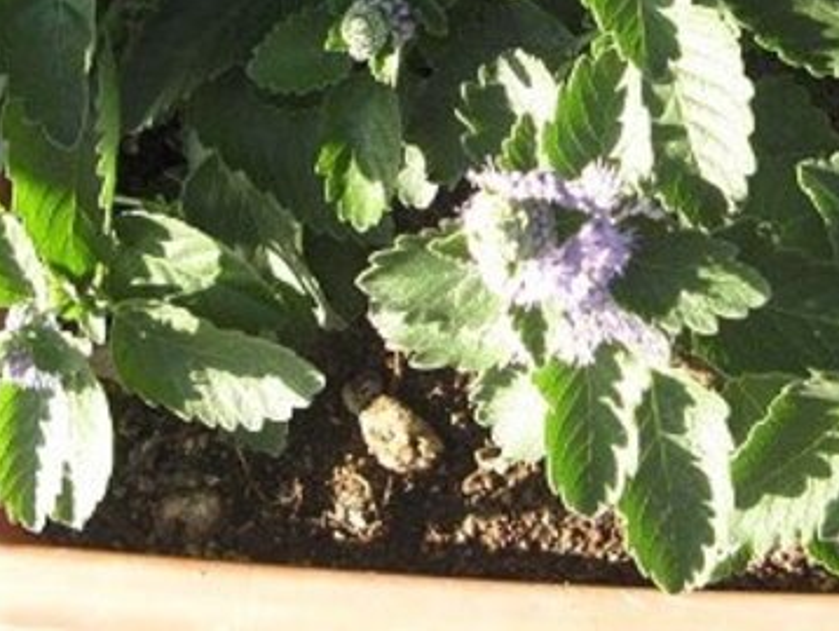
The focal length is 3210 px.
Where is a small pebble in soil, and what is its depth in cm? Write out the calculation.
Pixel: (392, 428)
Opposite edges: (348, 383), (430, 467)
Apparent span = √((430 - 348)² + (467 - 383)²) = 117 px
True span ≈ 2.6 cm
Depth = focal length × true span / apparent span = 3210 × 2.6 / 117 = 71.3 cm
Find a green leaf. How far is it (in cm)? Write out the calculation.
Pixel: (678, 484)
Opposite edges: (673, 592), (685, 378)
Apparent span = √((685 - 673)² + (592 - 378)²) = 214 px
True span ≈ 4.0 cm
Depth = focal length × true span / apparent span = 3210 × 4.0 / 214 = 60.0 cm
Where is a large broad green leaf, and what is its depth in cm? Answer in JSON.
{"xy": [45, 29], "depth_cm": 59.2}
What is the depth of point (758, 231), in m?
0.632
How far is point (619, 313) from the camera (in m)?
0.596
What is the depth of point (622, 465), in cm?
60.0
